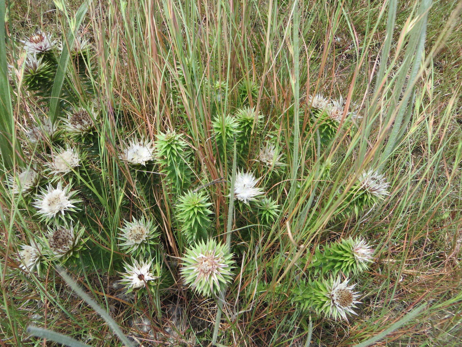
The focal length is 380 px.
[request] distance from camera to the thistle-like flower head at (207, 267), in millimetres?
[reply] about 470 millimeters
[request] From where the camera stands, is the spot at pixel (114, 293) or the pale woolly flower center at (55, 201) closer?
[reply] the pale woolly flower center at (55, 201)
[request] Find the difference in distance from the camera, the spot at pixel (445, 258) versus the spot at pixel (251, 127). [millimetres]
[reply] about 121 millimeters
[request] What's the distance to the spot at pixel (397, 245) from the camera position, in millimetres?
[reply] about 759 millimeters
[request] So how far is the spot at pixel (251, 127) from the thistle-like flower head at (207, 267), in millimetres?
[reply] about 261 millimeters
